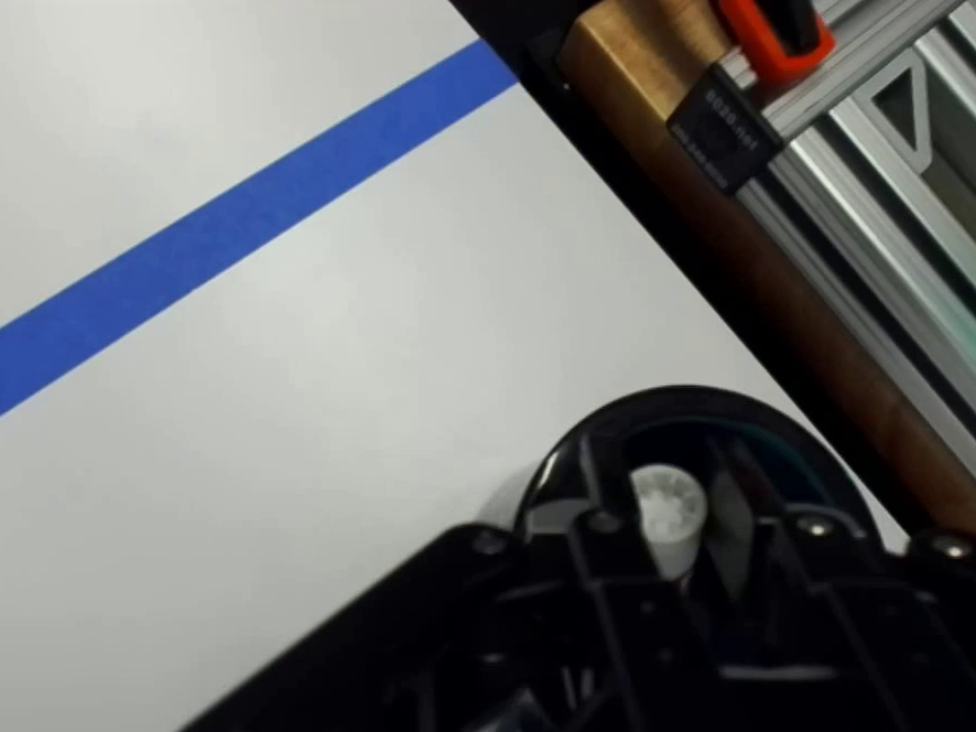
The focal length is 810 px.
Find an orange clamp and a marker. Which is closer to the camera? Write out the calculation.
Orange clamp: pixel (778, 51), depth ~ 27.0 cm
Marker: pixel (672, 508), depth ~ 16.6 cm
Comparison: 16.6 < 27.0
Answer: marker
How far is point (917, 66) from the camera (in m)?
0.298
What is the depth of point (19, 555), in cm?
24.4
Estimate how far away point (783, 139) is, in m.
0.274
